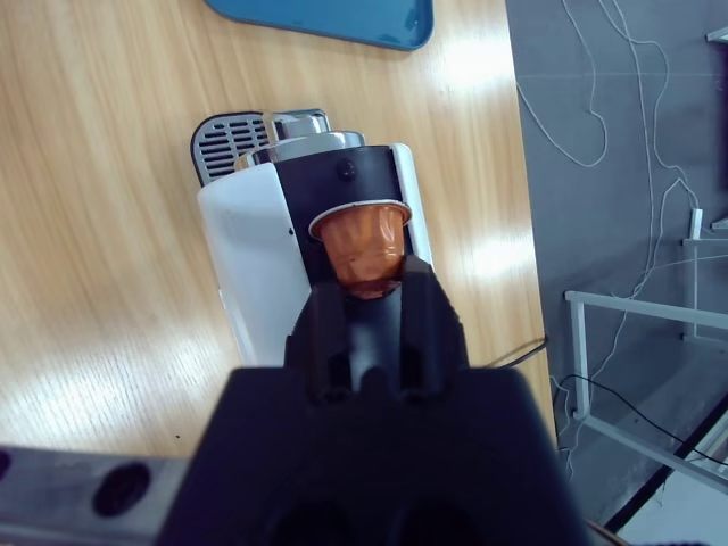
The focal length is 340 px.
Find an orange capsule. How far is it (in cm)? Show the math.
Pixel: (362, 246)
Edge pixels: (360, 203), (360, 297)
Size in pixels = 297 - 203 = 94 px
Actual size ~ 3.2 cm
Depth = focal length * actual size / size in pixels = 340 * 3.2 / 94 = 11.6 cm
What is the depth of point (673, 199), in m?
2.121
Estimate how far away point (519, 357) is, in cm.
50.6
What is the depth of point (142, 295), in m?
0.286
